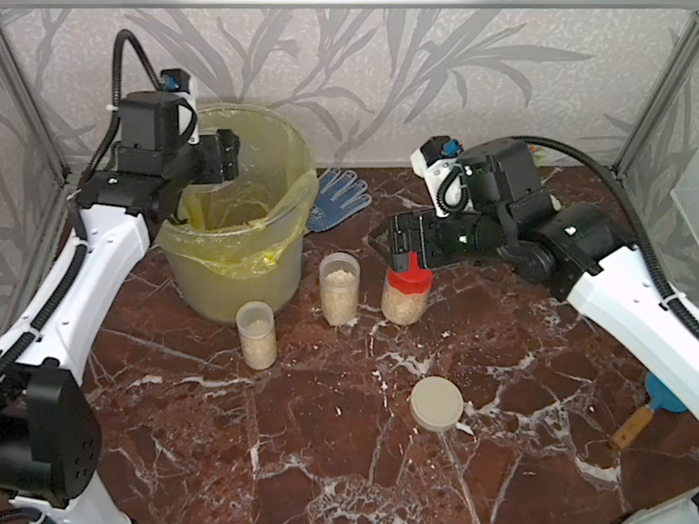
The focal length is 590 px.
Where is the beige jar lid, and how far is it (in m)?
(436, 403), 0.896 m
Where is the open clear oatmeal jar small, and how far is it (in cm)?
(258, 333), 87.4 cm
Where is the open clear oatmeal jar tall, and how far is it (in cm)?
(339, 271), 97.9 cm
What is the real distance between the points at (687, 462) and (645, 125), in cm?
62.4
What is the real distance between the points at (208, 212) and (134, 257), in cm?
46.1
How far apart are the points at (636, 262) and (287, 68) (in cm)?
74.4
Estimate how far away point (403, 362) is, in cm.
95.7
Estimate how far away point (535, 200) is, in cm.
57.3
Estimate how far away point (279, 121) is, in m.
0.910
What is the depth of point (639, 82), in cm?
112.2
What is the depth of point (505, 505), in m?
0.822
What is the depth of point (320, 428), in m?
0.892
